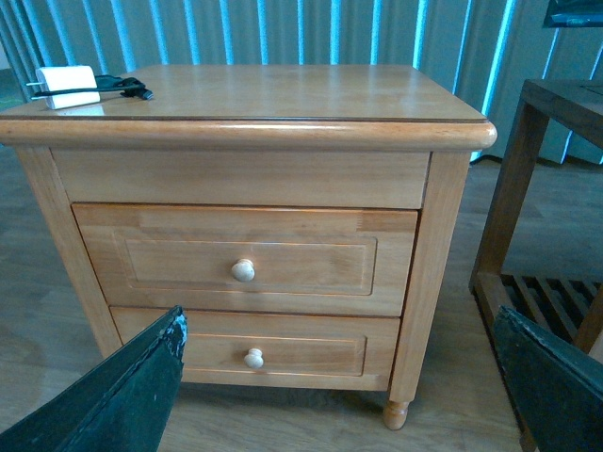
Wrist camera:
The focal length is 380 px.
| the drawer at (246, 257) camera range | 422mm |
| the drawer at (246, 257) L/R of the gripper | left |
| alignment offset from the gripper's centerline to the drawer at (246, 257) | left 72mm / down 168mm |
